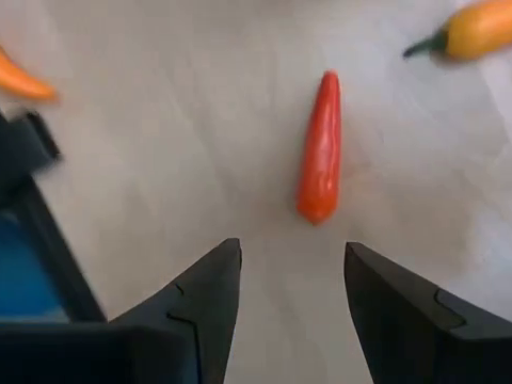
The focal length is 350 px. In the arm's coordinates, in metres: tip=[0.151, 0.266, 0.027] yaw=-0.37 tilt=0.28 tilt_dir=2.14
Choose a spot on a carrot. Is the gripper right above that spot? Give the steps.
Carrot: pixel (319, 181)
Going straight down, the gripper lands at: (307, 226)
Gap right in the picture ≈ 0.005 m
Gap up in the picture ≈ 0.020 m
Picture right, in the arm's axes = (cos(yaw), sin(yaw)) = (cos(-0.37), sin(-0.37)) = (0.932, -0.362)
Picture up, in the arm's axes = (-sin(yaw), cos(yaw)) = (0.362, 0.932)
Move = gap right × picture right + gap up × picture up = 0.005 × (0.932, -0.362) + 0.020 × (0.362, 0.932) = (0.012, 0.017) m
Goal = tip + move = (0.151, 0.266) + (0.012, 0.017) = (0.163, 0.283) m
Length of the move = √(0.012² + 0.017²) = 0.021 m
Lined up (within 0.02 m)? 0.021 ≥ 0.02, so no
